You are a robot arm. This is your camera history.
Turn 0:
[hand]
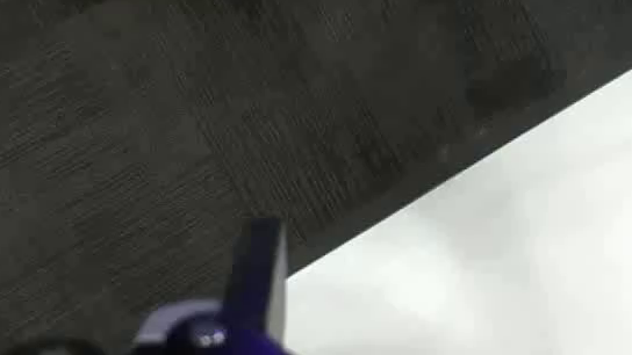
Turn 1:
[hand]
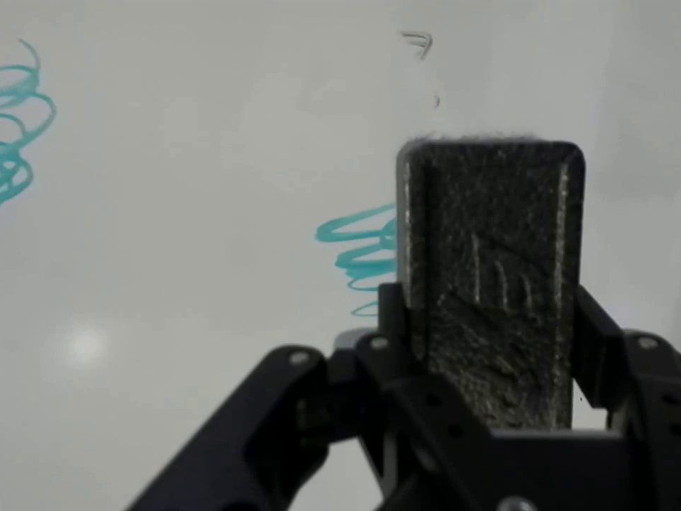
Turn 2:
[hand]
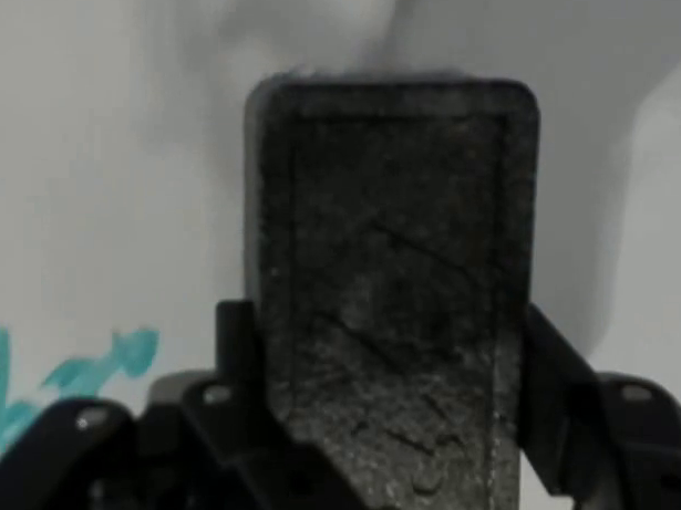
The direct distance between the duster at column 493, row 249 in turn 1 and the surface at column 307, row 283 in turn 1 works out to 16 cm.
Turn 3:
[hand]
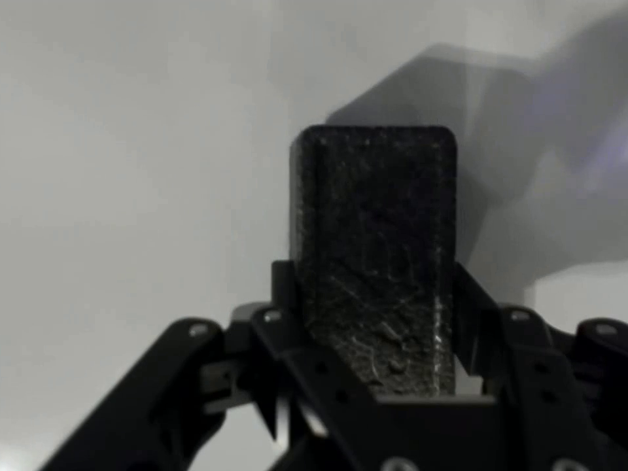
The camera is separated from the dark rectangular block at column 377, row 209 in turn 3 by 14 cm.
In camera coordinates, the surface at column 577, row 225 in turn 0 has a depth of 108 cm.
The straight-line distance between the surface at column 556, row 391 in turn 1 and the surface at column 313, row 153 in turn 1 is 18 cm.
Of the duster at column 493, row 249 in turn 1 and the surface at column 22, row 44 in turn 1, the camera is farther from the surface at column 22, row 44 in turn 1.
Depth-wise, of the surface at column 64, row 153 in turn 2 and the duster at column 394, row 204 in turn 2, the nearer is the duster at column 394, row 204 in turn 2.
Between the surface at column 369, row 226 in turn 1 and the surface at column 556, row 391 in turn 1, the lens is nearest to the surface at column 556, row 391 in turn 1.
